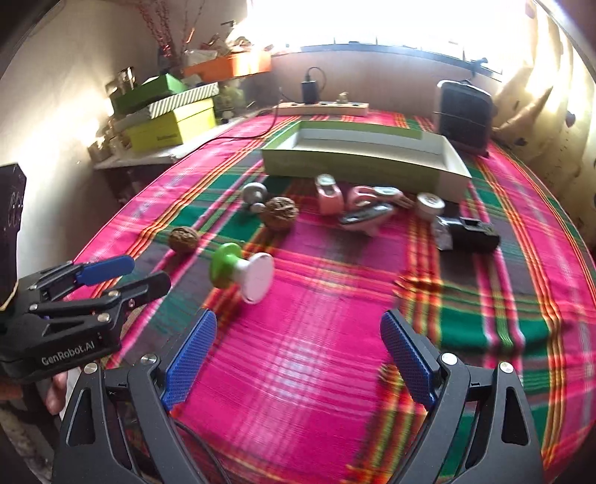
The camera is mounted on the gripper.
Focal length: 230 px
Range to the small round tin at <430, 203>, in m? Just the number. 0.179
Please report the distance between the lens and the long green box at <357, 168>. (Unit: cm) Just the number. 22.3
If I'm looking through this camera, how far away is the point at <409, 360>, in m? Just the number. 0.075
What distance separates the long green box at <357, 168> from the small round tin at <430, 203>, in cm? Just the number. 8.4
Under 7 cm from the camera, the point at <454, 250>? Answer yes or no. No.
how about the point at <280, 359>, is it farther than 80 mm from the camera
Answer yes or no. Yes.
